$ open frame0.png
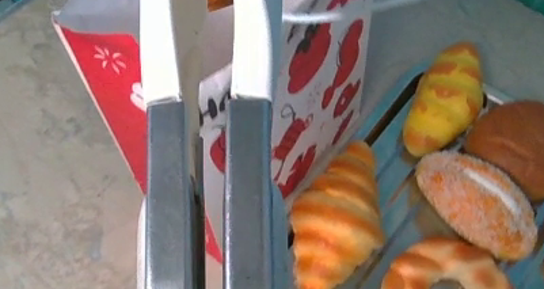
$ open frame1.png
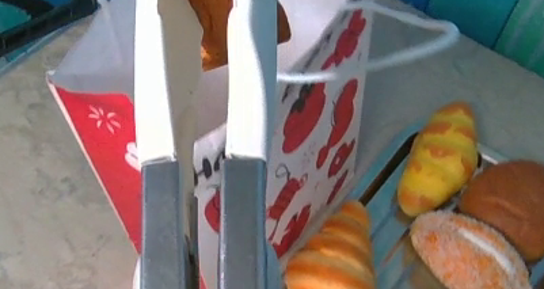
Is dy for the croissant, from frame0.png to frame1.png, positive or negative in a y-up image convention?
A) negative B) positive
A) negative
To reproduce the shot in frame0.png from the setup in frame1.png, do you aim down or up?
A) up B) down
B) down
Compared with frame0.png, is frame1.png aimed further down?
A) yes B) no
B) no
